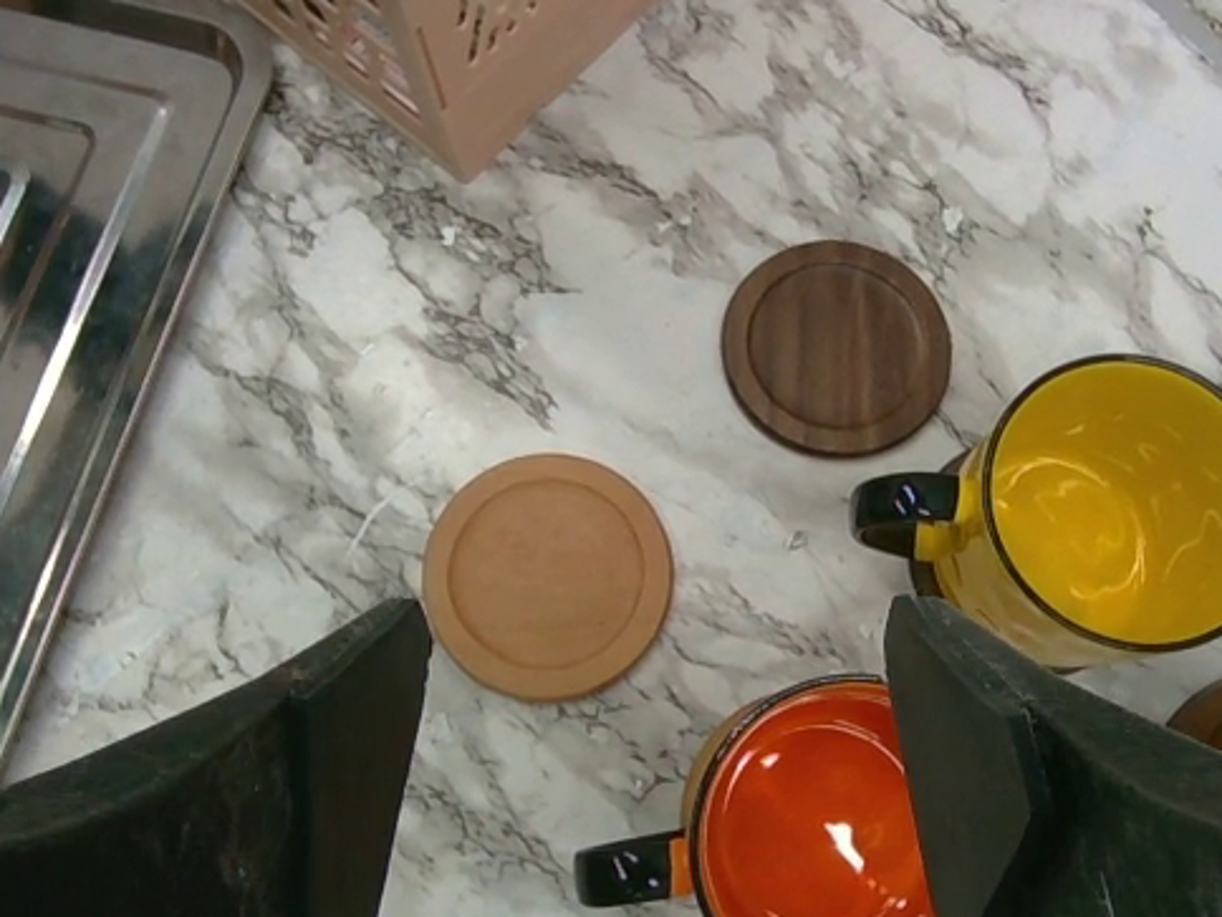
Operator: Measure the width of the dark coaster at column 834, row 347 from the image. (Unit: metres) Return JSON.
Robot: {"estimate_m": 0.089}
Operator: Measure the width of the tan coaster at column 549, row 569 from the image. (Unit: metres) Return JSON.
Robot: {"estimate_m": 0.088}
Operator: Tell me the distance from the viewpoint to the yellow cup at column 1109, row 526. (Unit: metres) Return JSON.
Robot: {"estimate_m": 0.359}
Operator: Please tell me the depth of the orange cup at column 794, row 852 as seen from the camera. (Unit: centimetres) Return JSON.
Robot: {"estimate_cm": 33.3}
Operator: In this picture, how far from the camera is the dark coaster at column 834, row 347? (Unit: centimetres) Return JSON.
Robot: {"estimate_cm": 38.6}
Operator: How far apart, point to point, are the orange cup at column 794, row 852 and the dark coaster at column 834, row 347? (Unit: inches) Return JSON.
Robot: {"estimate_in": 7.3}
